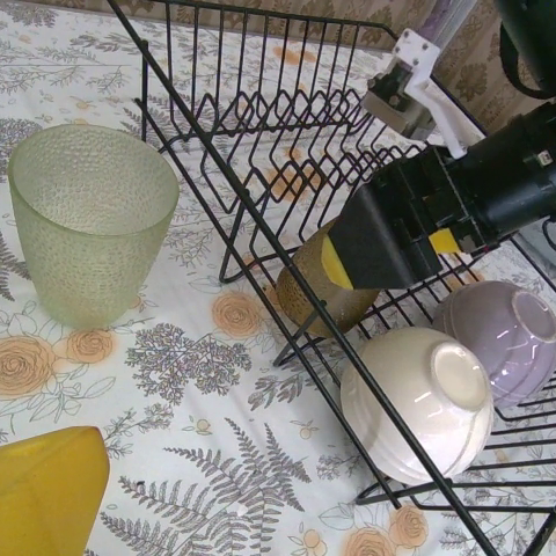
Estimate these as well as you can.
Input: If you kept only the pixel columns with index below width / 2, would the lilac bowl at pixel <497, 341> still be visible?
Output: no
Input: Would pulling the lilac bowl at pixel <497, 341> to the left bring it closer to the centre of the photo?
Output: yes
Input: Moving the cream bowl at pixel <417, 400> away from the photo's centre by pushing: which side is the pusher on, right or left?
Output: left
